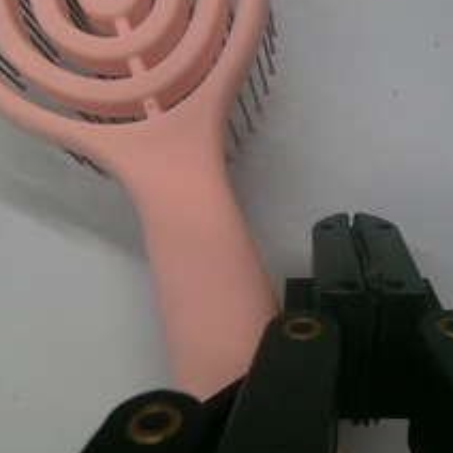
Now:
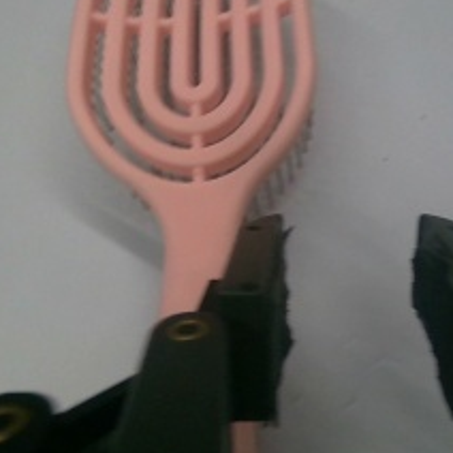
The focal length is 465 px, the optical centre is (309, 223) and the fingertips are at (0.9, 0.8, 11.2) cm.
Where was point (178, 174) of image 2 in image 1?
[121, 115]
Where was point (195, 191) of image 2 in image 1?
[154, 127]
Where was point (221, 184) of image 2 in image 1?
[184, 111]
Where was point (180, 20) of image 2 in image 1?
out of view
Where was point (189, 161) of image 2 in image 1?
[133, 93]
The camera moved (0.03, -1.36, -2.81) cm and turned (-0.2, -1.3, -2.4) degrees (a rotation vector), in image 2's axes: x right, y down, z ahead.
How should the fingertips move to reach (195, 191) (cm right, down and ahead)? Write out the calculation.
In image 1: (154, 127)
Lens distortion: small
Without the rotation = (154, 127) rotated by (0.2, 1.3, 2.4) degrees = (170, 120)
Parallax in y = 120 - 191 = -71 px
Pixels from centre = 120 - 223 = -103 px
Depth = (focal length × move down - pixels from centre × move ahead) / parallax = (465 × (-1.36) - (-103) × (-2.81)) / (-71) = (-632.4 - 289.43) / (-71) = -921.83 / (-71) = 13.0 cm
Right of the camera = (x - centre x) × depth / focal length = (195 - 309) × 13.0 / 465 = -3.2 cm
Down from the camera = (y - centre y) × depth / focal length = (191 - 223) × 13.0 / 465 = -0.9 cm
From the fingertips = (right, down, depth) - fingertips = (-3.2, -0.9, 13.0) - (0.9, 0.8, 11.2) = (-4.1, -1.7, 1.8) cm
Is that point where the fingertips would close? no
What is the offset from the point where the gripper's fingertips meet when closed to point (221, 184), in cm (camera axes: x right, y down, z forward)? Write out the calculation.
In image 1: (184, 111)
Lens distortion: small
Without the rotation = (184, 111) rotated by (0.2, 1.3, 2.4) degrees = (200, 105)
Parallax in y = 105 - 184 = -79 px
Pixels from centre = 105 - 223 = -118 px
Depth = (focal length × move down - pixels from centre × move ahead) / parallax = (465 × (-1.36) - (-118) × (-2.81)) / (-79) = (-632.4 - 331.58) / (-79) = -963.98 / (-79) = 12.2 cm
Right of the camera = (x - centre x) × depth / focal length = (221 - 309) × 12.2 / 465 = -2.3 cm
Down from the camera = (y - centre y) × depth / focal length = (184 - 223) × 12.2 / 465 = -1.0 cm
From the fingertips = (right, down, depth) - fingertips = (-2.3, -1.0, 12.2) - (0.9, 0.8, 11.2) = (-3.2, -1.8, 1.0) cm
Is that point where the fingertips would close? maybe
